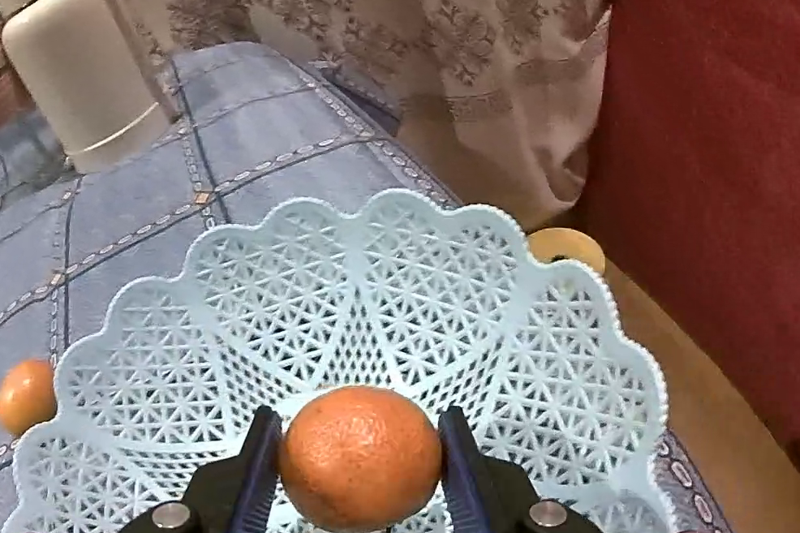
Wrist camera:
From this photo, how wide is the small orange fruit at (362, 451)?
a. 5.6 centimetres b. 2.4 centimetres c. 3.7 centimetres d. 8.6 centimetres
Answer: c
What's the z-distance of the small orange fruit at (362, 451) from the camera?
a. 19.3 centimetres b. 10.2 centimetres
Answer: b
